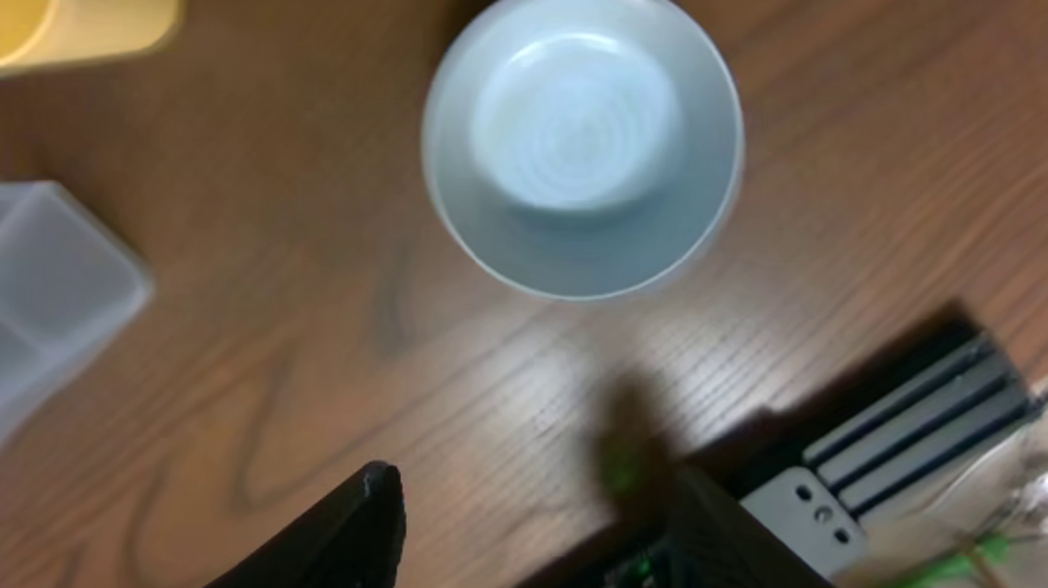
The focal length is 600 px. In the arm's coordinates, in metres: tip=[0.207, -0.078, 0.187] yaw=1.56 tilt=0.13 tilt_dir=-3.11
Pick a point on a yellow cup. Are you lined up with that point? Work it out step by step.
Yellow cup: at (34, 15)
Where the gripper would land: (533, 244)
Gap right in the image ~ -0.159 m
Gap up in the image ~ 0.090 m
Image right, in the arm's axes = (cos(yaw), sin(yaw)) = (cos(1.56), sin(1.56)) = (0.011, 1.000)
Image up, in the arm's axes = (-sin(yaw), cos(yaw)) = (-1.000, 0.011)
Move = gap right * image right + gap up * image up = -0.159 * (0.011, 1.000) + 0.090 * (-1.000, 0.011) = (-0.092, -0.158) m
Goal = tip + move = (0.207, -0.078) + (-0.092, -0.158) = (0.115, -0.236) m
Distance to move = sqrt((-0.092)**2 + (-0.158)**2) = 0.183 m
Lined up (within 0.02 m)? 0.183 >= 0.02, so no
